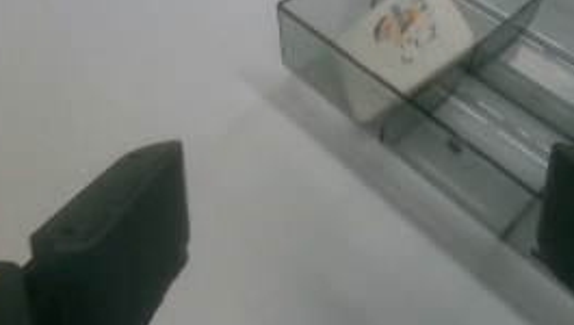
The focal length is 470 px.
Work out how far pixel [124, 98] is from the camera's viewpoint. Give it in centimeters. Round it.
The z-distance from the camera to pixel [124, 98] is 23 cm.
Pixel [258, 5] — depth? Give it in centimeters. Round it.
Pixel [258, 5] lies at roughly 26 cm from the camera.
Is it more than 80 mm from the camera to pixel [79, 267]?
No
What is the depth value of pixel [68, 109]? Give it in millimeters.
Pixel [68, 109] sits 223 mm from the camera.
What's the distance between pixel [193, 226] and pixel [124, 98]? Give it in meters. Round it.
The real-world distance between pixel [193, 226] and pixel [124, 98] is approximately 0.08 m.
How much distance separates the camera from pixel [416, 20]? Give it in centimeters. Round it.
From where the picture was taken, pixel [416, 20] is about 20 cm away.
